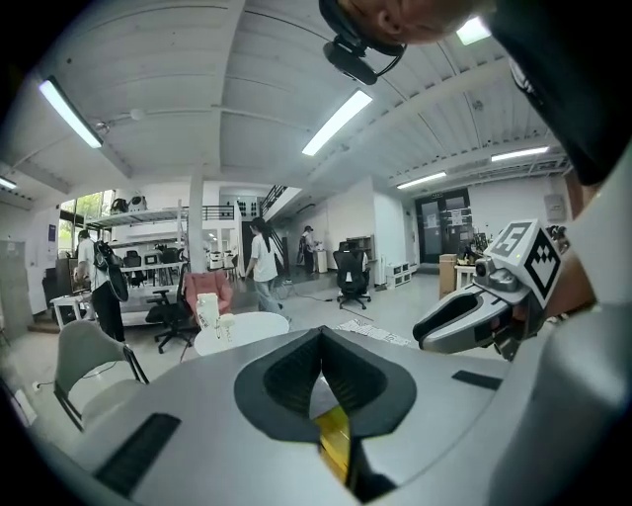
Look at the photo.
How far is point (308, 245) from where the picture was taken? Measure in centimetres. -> Maybe 451.0 cm.
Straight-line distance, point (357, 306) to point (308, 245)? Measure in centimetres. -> About 250.2 cm, straight-line.
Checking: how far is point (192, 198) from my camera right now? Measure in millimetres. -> That's 2158 mm.
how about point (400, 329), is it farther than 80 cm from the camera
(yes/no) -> Yes.
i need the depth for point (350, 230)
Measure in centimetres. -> Point (350, 230) sits about 407.9 cm away.
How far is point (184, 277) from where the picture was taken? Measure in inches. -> Approximately 66.8 in.
